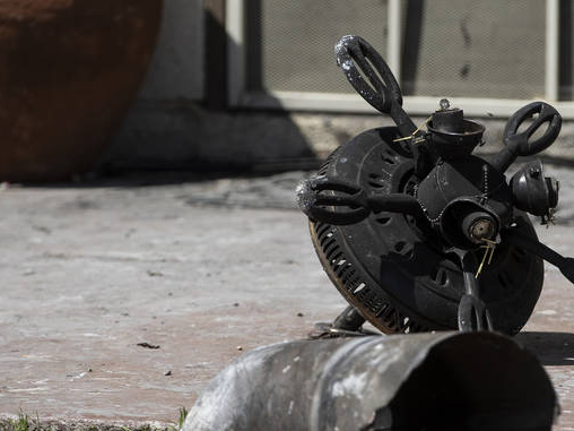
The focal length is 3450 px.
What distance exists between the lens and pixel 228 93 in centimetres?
1345

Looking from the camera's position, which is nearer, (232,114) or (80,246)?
(80,246)

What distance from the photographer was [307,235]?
10604 millimetres

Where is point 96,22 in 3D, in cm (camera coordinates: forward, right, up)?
(1237, -68, 69)

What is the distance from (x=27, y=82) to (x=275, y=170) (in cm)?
126

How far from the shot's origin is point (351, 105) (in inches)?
522

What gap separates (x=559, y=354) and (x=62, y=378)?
1.10 meters

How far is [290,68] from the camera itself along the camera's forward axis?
44.1 ft

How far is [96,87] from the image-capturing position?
497 inches

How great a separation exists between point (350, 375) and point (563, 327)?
2.67 m

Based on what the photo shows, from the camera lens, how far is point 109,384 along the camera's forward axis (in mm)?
7200

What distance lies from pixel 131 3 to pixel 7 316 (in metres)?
4.15

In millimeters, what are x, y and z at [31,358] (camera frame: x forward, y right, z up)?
(7668, -567, -316)

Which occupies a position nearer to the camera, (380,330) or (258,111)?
(380,330)

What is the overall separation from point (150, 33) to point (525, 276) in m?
5.75

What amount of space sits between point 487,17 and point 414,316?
20.5 feet

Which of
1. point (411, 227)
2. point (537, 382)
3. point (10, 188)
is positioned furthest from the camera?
point (10, 188)

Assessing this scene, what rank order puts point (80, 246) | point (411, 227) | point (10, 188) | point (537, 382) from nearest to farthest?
point (537, 382) < point (411, 227) < point (80, 246) < point (10, 188)

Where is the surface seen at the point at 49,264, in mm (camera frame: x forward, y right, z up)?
(9930, -683, -139)

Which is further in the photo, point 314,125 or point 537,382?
point 314,125

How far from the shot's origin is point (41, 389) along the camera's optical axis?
710 cm

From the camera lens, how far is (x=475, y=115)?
12.9 meters

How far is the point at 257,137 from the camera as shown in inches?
532
